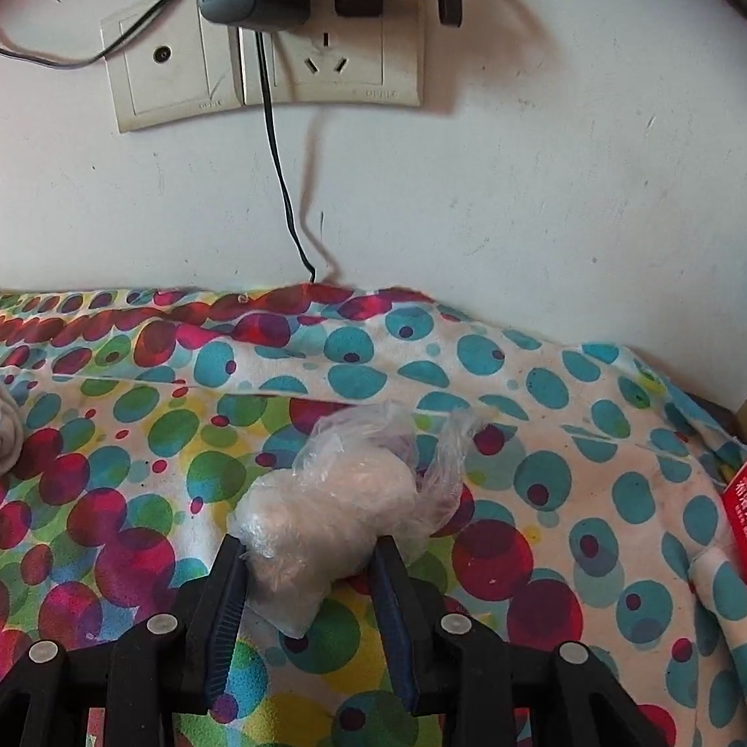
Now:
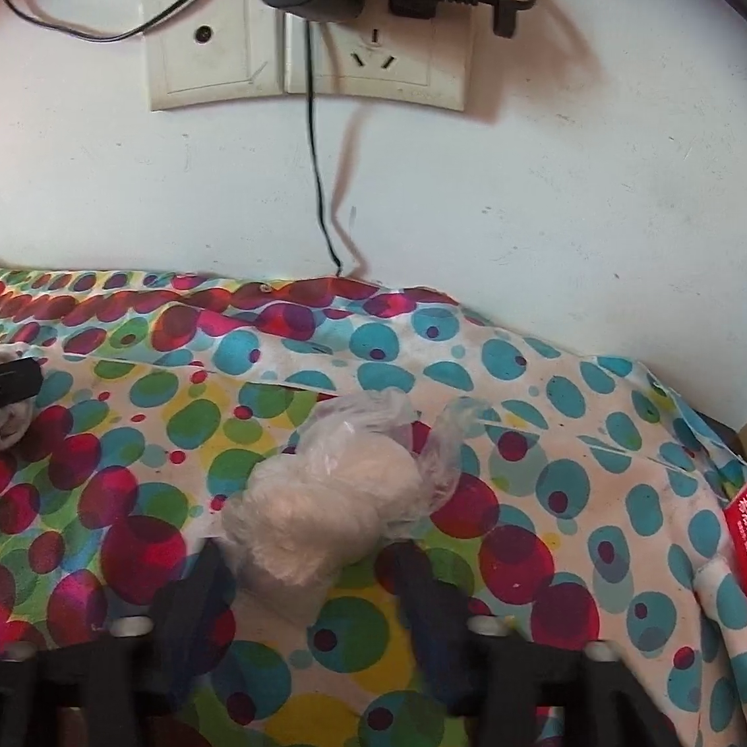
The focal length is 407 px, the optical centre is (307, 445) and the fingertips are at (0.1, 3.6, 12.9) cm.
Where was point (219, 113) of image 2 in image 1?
[184, 130]
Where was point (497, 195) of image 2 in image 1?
[463, 188]
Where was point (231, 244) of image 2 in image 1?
[207, 258]
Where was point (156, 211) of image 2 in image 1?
[133, 231]
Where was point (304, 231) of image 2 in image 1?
[276, 239]
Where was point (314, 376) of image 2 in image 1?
[287, 380]
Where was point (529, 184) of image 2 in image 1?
[493, 173]
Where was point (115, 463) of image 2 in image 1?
[104, 485]
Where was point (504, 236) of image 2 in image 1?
[474, 229]
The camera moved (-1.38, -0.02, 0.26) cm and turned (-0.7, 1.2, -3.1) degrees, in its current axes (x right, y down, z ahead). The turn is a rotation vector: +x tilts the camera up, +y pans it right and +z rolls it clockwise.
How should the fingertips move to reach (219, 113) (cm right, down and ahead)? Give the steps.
Same point in image 1: (184, 130)
Lens distortion: too large to triangulate
Depth ~ 16.1 cm
Right of the camera ~ -4.7 cm
Down from the camera ~ -17.9 cm
Offset = (right, down, depth) - fingertips = (-4.7, -17.9, 16.1) - (0.1, 3.6, 12.9) = (-4.8, -21.5, 3.2) cm
Between the fingers? no
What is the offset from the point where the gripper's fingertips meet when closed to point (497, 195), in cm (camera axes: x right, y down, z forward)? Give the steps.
Same point in image 1: (463, 188)
Lens distortion: too large to triangulate
Depth ~ 15.4 cm
Right of the camera ~ 9.2 cm
Down from the camera ~ -12.1 cm
Offset = (right, down, depth) - fingertips = (9.2, -12.1, 15.4) - (0.1, 3.6, 12.9) = (9.1, -15.7, 2.5) cm
Between the fingers? no
